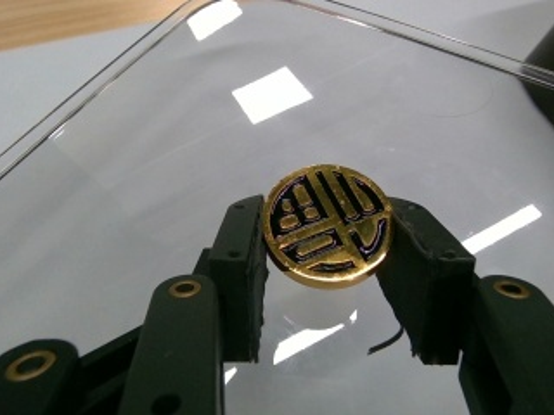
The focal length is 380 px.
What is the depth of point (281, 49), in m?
0.228
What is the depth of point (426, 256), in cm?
7.5
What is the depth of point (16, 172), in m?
0.184
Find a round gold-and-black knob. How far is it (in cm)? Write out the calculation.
Position in the image: (329, 223)
Endpoints: (264, 225), (393, 225)
Span in the image = 393 - 264 = 129 px
Real span: about 3.2 cm
Depth = focal length * real span / span in the image = 380 * 3.2 / 129 = 9.4 cm
